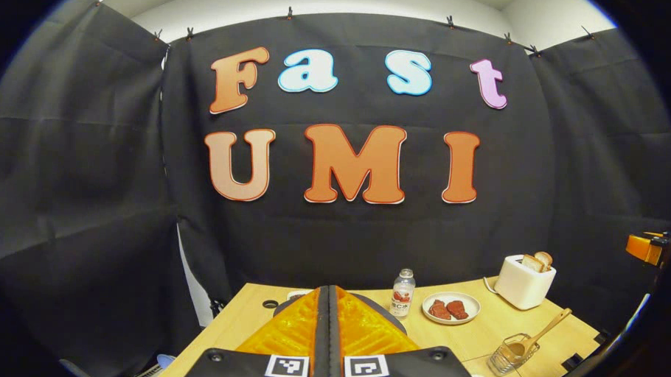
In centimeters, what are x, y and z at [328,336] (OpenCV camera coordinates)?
(-0.2, 7.7, 8.8)

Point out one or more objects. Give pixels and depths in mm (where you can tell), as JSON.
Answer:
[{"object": "holder", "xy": [510, 355]}, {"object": "small bottle", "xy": [402, 293], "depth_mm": 601}]

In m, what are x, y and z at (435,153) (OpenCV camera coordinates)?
(0.382, -0.151, 0.834)

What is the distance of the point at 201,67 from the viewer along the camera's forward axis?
0.847m

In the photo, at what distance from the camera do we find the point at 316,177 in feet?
2.827

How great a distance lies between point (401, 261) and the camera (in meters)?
0.873

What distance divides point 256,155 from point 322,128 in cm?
28.5

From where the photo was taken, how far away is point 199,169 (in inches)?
36.89

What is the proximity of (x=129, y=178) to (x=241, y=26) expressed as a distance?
37.32 inches

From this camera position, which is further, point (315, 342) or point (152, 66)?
point (152, 66)

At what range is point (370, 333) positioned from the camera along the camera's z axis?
89 mm

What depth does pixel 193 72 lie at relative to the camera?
33.53 inches

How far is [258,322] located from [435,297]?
61.3 centimetres

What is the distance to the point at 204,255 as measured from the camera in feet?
3.233

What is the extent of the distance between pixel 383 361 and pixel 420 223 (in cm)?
85.8

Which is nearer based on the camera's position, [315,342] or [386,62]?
[315,342]

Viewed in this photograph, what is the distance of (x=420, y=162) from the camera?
0.839 metres

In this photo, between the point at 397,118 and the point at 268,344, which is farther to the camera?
the point at 397,118
